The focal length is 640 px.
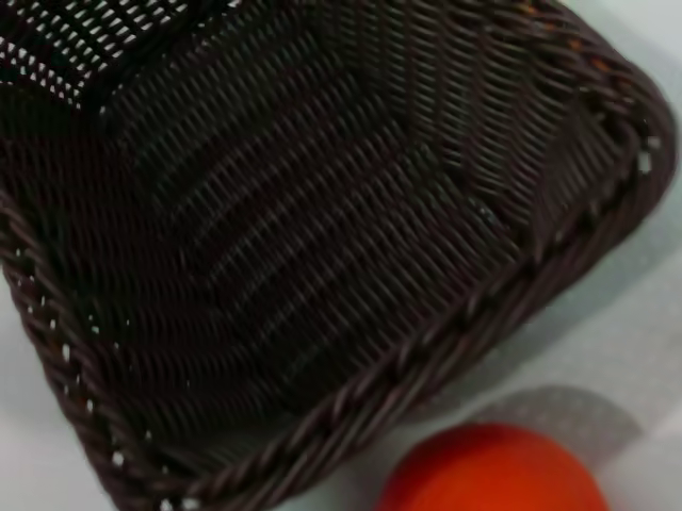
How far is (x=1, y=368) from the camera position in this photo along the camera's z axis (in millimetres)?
393

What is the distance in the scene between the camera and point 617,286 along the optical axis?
1.040ft

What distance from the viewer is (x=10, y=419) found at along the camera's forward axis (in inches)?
14.99

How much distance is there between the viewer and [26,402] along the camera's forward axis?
383mm
